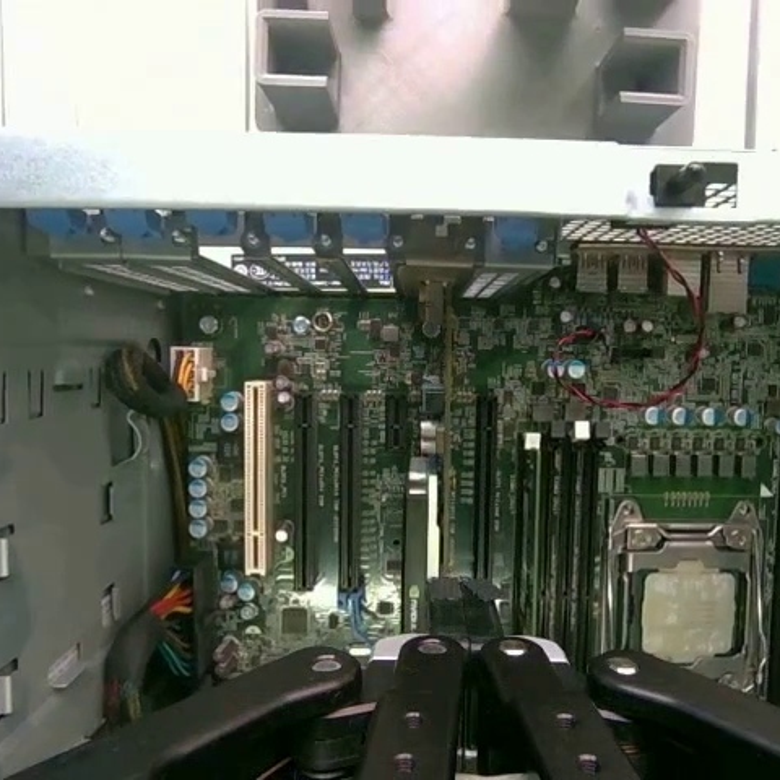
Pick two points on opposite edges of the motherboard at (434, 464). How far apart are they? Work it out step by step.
True span ≈ 27.2 cm
Opposite edges: (191, 459), (779, 473)
Apparent span = √((779 − 191)² + (473 − 459)²) = 588 px
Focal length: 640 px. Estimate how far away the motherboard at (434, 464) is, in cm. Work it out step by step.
Distance from the camera = focal length × true span / apparent span = 640 × 27.2 / 588 = 29.6 cm
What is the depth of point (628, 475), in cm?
29.6
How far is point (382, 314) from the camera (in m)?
0.29
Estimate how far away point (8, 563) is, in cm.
17.6
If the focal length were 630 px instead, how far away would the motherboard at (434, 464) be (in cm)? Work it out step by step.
Distance from the camera = focal length × true span / apparent span = 630 × 27.2 / 588 = 29.1 cm
